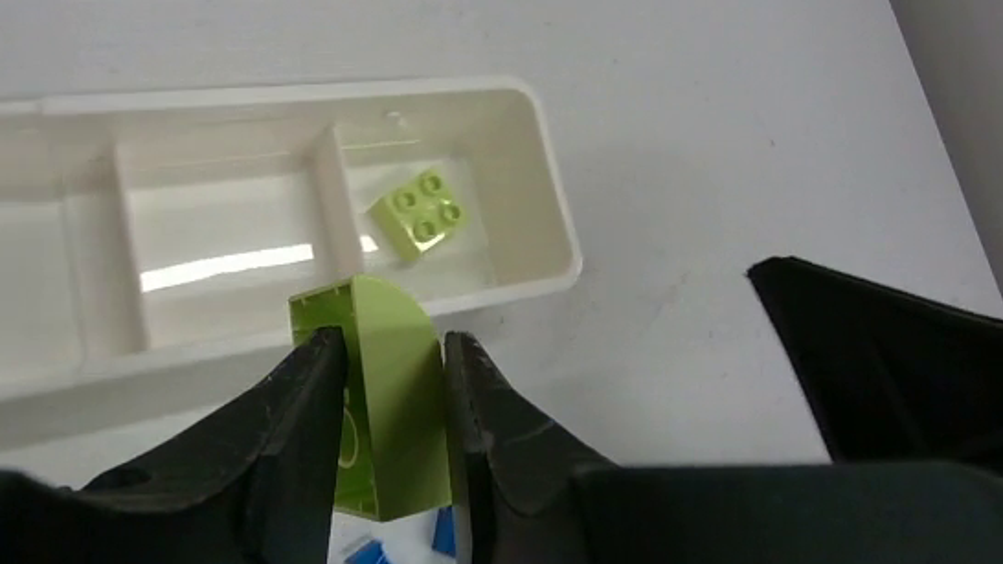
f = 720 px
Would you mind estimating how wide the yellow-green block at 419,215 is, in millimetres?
About 36 millimetres.
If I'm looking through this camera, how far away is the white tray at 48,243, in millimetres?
Approximately 285 millimetres.
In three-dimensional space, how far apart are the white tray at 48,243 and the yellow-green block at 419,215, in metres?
That's roughly 0.154 metres.
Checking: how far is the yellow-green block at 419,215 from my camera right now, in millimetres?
Somewhere near 326 millimetres.
